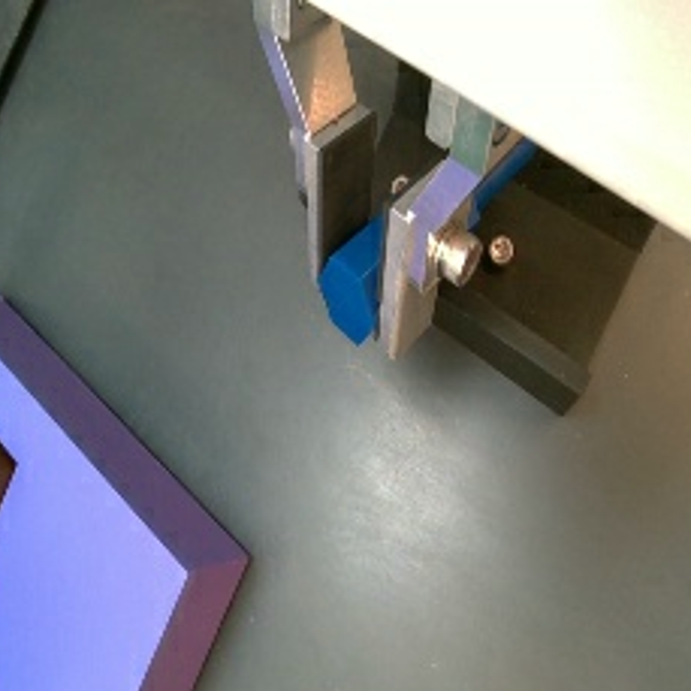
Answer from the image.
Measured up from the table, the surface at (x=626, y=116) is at 15.0 centimetres.
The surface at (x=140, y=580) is 5.4 centimetres above the table.
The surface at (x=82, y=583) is 5.4 centimetres above the table.
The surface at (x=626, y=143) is 14.9 centimetres above the table.
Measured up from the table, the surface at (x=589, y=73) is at 15.0 centimetres.
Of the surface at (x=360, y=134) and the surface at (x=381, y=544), the surface at (x=381, y=544) is lower.
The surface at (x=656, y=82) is 15.1 centimetres above the table.
